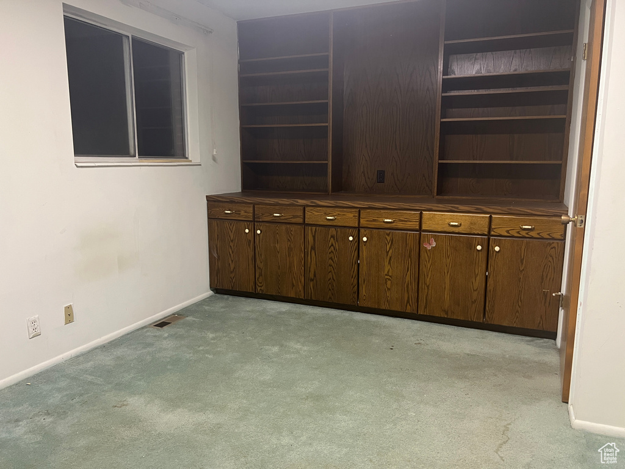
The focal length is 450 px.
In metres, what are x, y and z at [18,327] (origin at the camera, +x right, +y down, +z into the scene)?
(-1.57, 0.50, 2.40)

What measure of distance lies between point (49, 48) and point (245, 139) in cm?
194

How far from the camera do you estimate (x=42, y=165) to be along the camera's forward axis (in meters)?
2.47

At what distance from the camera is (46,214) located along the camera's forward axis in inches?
98.7

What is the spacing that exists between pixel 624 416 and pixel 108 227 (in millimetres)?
2955

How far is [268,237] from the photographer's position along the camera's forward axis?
3.67 meters

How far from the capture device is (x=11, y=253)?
7.70 ft

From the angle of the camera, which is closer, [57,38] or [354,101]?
[57,38]

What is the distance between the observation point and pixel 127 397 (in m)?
2.25

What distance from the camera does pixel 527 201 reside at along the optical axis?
10.8 feet

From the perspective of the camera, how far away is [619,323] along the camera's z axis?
6.26 feet

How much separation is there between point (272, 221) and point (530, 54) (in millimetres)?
2329

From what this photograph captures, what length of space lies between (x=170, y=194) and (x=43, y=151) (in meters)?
1.05

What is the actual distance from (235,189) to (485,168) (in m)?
2.19

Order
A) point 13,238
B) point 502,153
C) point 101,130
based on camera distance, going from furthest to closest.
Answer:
point 502,153
point 101,130
point 13,238

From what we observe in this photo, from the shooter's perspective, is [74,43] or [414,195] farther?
[414,195]

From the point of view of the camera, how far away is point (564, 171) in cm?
323

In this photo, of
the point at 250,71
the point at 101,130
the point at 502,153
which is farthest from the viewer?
the point at 250,71

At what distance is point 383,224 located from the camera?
10.8ft

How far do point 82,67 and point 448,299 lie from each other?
2812 mm

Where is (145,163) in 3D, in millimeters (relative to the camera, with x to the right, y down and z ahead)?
(-1172, -495, 3174)

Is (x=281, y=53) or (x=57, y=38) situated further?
(x=281, y=53)

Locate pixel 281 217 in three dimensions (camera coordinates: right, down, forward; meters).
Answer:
(-0.25, -0.13, 3.61)
